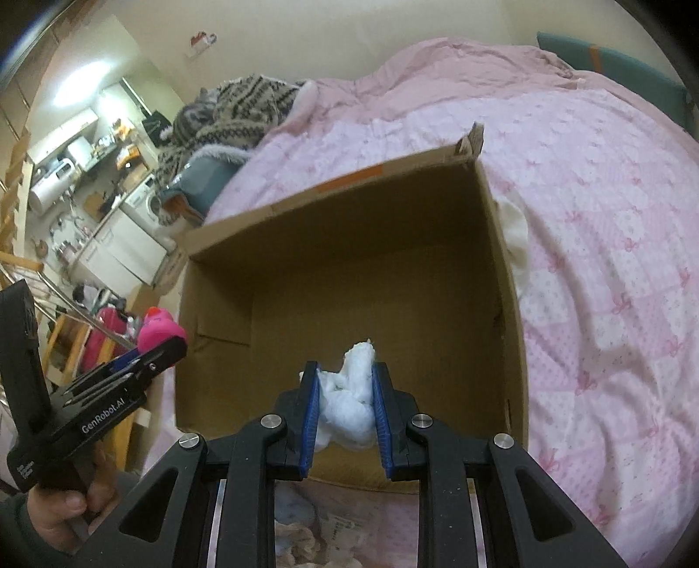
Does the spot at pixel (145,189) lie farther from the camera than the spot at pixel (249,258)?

Yes

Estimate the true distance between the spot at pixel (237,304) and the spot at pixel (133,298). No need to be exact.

Roughly 84 in

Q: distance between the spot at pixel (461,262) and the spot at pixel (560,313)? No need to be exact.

Roughly 5 in

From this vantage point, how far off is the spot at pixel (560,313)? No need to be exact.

Roughly 8 in

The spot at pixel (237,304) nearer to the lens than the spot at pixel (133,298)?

Yes

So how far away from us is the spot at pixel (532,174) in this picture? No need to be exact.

Roughly 11 in

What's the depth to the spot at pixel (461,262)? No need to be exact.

Roughly 9 in

